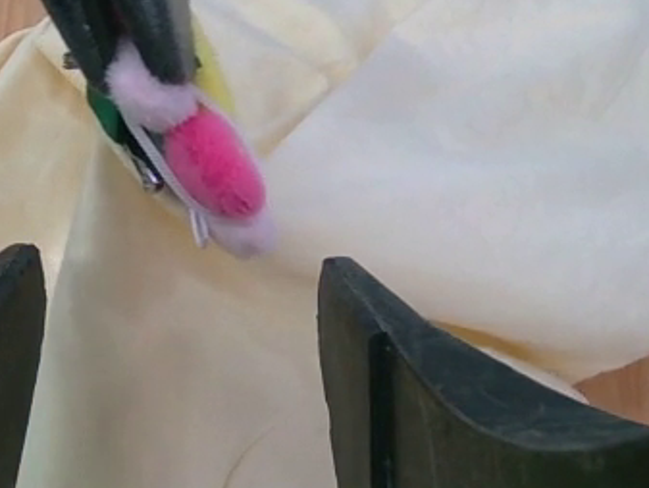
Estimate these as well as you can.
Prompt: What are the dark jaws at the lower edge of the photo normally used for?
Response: Gripping and holding objects

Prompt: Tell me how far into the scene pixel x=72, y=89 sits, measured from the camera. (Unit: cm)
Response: 32.2 centimetres.

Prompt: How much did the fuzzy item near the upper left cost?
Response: The price of the fuzzy item cannot be determined from the photo.

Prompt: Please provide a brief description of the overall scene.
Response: A pale cream cloth is spread in loose folds over a brown surface. Near the upper left is a fuzzy pink and pale lilac item, with dark parts above it and touches of green and yellow beside it. Dark gripper jaws are visible in the foreground.

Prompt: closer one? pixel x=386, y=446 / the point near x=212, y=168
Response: Pixel x=386, y=446.

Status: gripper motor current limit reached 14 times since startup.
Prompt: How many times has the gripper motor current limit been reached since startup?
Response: The gripper motor current limit has been reached 14 times since startup.

